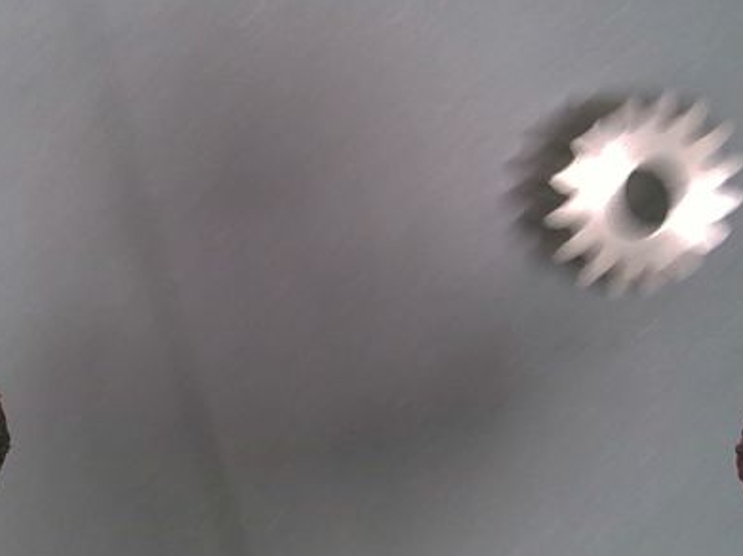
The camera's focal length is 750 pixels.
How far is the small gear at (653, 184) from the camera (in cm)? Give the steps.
True size: about 3.9 cm
Edge pixels: (580, 258), (709, 129)
Size in pixels = sqrt((709 - 580)^2 + (258 - 129)^2) = 182 px
Distance from the camera = focal length * true size / size in pixels = 750 * 3.9 / 182 = 16.1 cm
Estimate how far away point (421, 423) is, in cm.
19.2
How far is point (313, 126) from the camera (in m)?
0.165
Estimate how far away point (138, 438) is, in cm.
18.1
